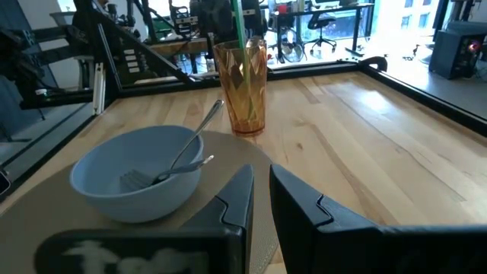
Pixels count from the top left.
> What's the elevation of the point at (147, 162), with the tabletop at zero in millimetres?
28 millimetres
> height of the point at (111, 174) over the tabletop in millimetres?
35 millimetres
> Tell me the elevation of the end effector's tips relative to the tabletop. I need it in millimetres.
150 millimetres
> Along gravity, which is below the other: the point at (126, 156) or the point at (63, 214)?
The point at (63, 214)
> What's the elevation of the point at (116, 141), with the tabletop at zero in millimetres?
66 millimetres
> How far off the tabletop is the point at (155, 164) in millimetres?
25 millimetres
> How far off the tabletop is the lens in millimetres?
219 millimetres
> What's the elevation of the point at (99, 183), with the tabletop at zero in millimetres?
38 millimetres
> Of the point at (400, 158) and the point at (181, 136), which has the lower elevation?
The point at (400, 158)
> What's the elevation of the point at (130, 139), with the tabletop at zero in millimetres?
63 millimetres
